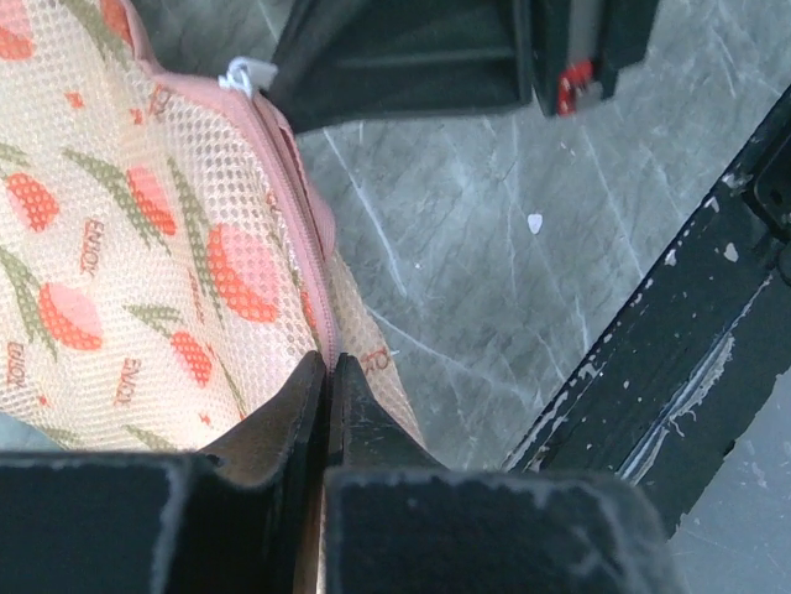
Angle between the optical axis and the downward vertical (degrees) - 17°
